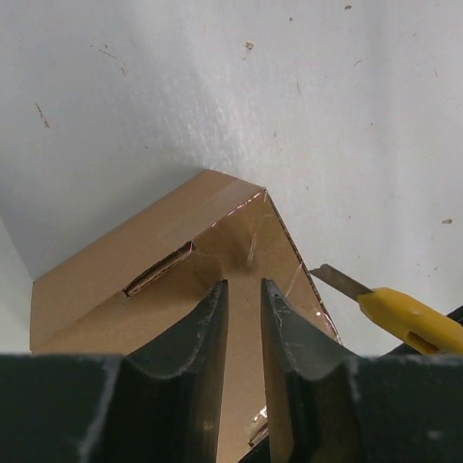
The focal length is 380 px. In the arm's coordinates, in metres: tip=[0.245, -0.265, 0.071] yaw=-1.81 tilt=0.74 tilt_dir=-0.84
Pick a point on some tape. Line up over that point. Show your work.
Tape: pixel (253, 227)
Going straight down, the gripper lands at: (238, 276)
Error right in the image ~ 0.007 m
Error up in the image ~ 0.019 m
Image right, in the arm's axes = (cos(yaw), sin(yaw)) = (cos(-1.81), sin(-1.81)) = (-0.237, -0.972)
Image up, in the arm's axes = (-sin(yaw), cos(yaw)) = (0.972, -0.237)
Move = error right * image right + error up * image up = 0.007 * (-0.237, -0.972) + 0.019 * (0.972, -0.237) = (0.017, -0.011) m
Target = tip + move = (0.245, -0.265) + (0.017, -0.011) = (0.262, -0.276) m
Distance to move = sqrt(0.017**2 + (-0.011)**2) = 0.02025 m
Lined up already (within 0.02 m)? 0.02025 >= 0.02, so no
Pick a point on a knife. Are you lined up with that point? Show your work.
Knife: pixel (414, 321)
Going straight down, the gripper lands at: (238, 276)
Error right in the image ~ 0.025 m
Error up in the image ~ 0.004 m
Image right, in the arm's axes = (cos(yaw), sin(yaw)) = (cos(-1.81), sin(-1.81)) = (-0.237, -0.972)
Image up, in the arm's axes = (-sin(yaw), cos(yaw)) = (0.972, -0.237)
Move = error right * image right + error up * image up = 0.025 * (-0.237, -0.972) + 0.004 * (0.972, -0.237) = (-0.002, -0.025) m
Target = tip + move = (0.245, -0.265) + (-0.002, -0.025) = (0.243, -0.290) m
Distance to move = sqrt((-0.002)**2 + (-0.025)**2) = 0.025 m
Lined up (within 0.02 m)? 0.025 >= 0.02, so no
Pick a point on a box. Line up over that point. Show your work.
Box: pixel (156, 260)
Going straight down, the gripper lands at: (238, 276)
Error right in the image ~ -0.031 m
Error up in the image ~ 0.011 m
Image right, in the arm's axes = (cos(yaw), sin(yaw)) = (cos(-1.81), sin(-1.81)) = (-0.237, -0.972)
Image up, in the arm's axes = (-sin(yaw), cos(yaw)) = (0.972, -0.237)
Move = error right * image right + error up * image up = -0.031 * (-0.237, -0.972) + 0.011 * (0.972, -0.237) = (0.018, 0.028) m
Target = tip + move = (0.245, -0.265) + (0.018, 0.028) = (0.263, -0.237) m
Distance to move = sqrt(0.018**2 + 0.028**2) = 0.033 m
Lined up already (within 0.02 m)? 0.033 >= 0.02, so no
